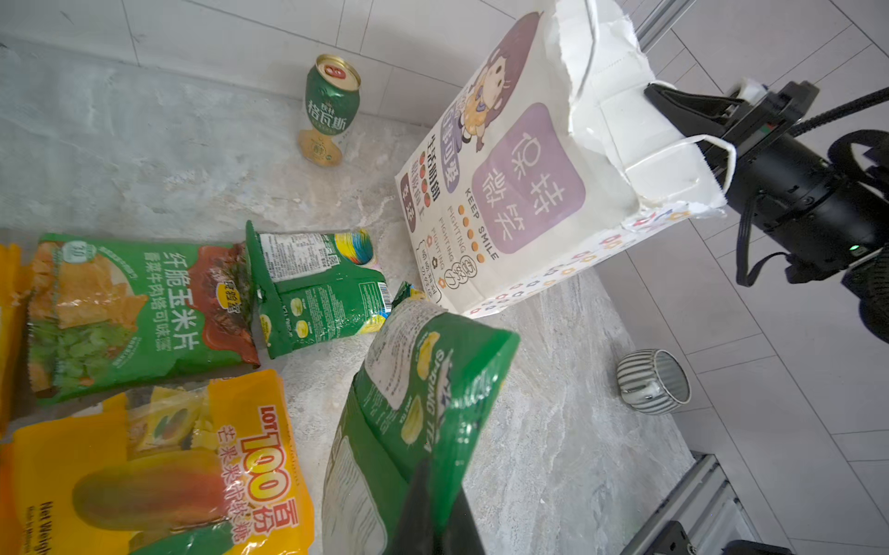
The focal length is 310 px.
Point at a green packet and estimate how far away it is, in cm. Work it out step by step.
Position in the image: (322, 292)
Endpoints: (257, 290), (375, 259)
Size in the image = √((375 − 257)² + (290 − 259)²) = 122 px
Physical size ≈ 13.1 cm
Distance = focal length × physical size / size in the image = 310 × 13.1 / 122 = 33.3 cm
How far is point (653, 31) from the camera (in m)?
0.599
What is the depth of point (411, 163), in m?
0.435
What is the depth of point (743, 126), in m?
0.264
